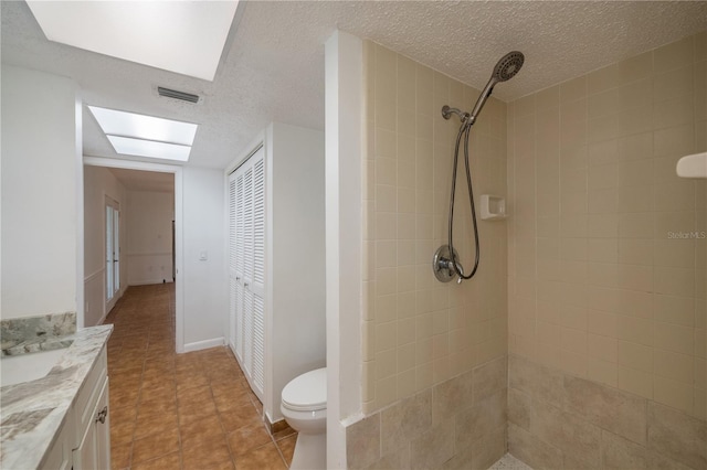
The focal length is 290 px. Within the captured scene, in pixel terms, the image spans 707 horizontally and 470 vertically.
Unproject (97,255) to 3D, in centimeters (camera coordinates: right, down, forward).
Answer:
(-356, 28, 398)

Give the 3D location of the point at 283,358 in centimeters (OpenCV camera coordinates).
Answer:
(-49, 86, 200)

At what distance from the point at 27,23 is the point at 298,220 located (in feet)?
4.81

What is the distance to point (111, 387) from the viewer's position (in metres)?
2.49

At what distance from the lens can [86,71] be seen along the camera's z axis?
4.42 ft

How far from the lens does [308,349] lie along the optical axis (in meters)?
2.11

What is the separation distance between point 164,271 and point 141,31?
7.63 metres

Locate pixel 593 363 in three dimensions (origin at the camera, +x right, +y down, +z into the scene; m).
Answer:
(1.16, 0.62, 1.39)

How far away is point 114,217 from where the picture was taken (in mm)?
5383

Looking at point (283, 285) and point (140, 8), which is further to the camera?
point (283, 285)

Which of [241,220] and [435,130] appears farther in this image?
[241,220]

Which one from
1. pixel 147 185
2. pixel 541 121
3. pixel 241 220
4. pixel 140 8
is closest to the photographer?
pixel 140 8

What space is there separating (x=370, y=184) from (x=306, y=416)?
124 cm

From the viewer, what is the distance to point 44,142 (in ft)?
4.32

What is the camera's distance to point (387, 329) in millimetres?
1199

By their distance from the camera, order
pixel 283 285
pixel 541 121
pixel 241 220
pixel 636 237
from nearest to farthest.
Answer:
pixel 636 237 < pixel 541 121 < pixel 283 285 < pixel 241 220

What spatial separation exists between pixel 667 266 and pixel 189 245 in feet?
12.4

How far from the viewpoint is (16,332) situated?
4.07 ft

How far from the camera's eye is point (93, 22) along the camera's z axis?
1.07 metres

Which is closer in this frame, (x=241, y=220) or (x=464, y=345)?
(x=464, y=345)

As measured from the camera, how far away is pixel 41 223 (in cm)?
130

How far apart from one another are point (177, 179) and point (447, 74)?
119 inches

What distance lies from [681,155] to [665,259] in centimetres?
43
